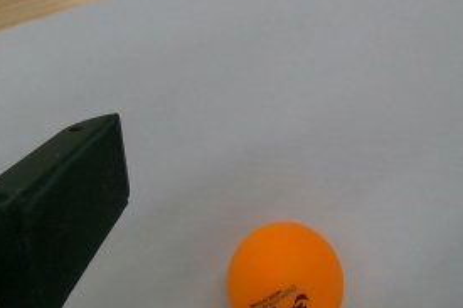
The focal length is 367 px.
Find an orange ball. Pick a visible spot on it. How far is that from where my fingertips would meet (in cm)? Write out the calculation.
Where the fingertips would meet: at (299, 145), depth: about 11.4 cm
Orange ball: at (285, 273), depth: about 11.1 cm
Ahead = object depth - fingertip depth = 11.1 - 11.4 = -0.3 cm
Right of the fingertips: about -0.4 cm
Down from the fingertips: about 3.9 cm
Distance = sqrt(ahead^2 + right^2 + down^2) = sqrt((-0.3)^2 + (-0.4)^2 + 3.9^2) = 3.9 cm
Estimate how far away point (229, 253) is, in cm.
15.0
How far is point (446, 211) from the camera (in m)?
0.170
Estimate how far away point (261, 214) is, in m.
0.160
